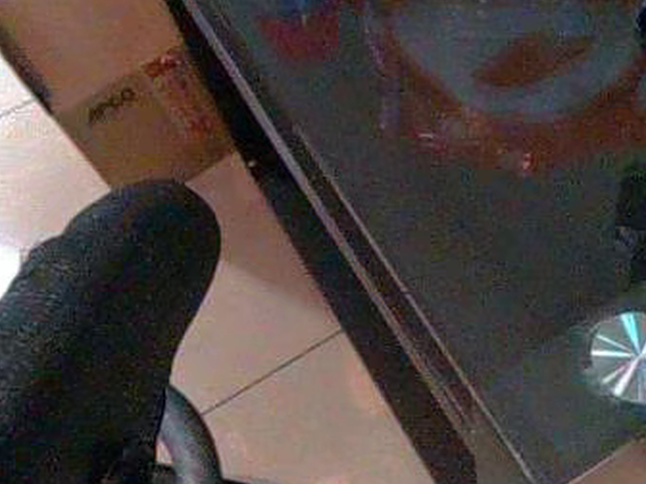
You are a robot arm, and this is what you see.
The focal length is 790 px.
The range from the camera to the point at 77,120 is 84 cm.
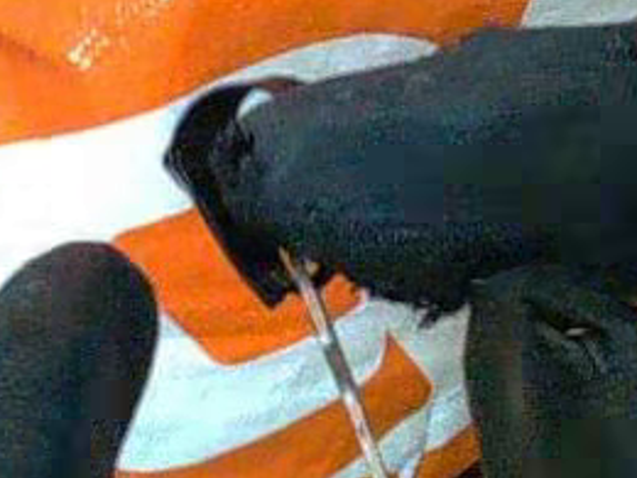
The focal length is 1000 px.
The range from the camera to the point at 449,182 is 10 cm.
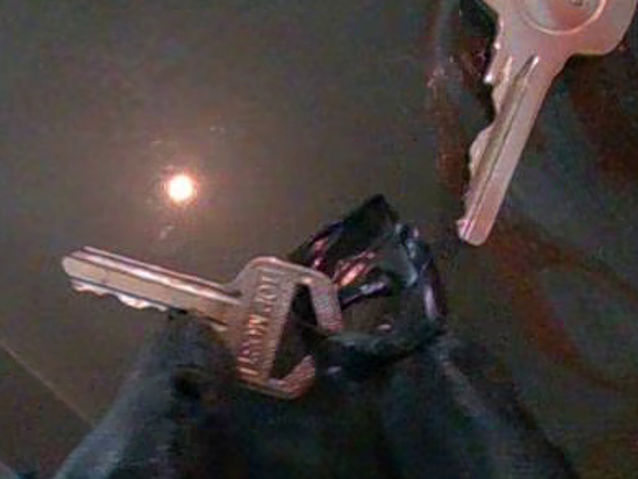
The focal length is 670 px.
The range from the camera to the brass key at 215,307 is 10 cm.
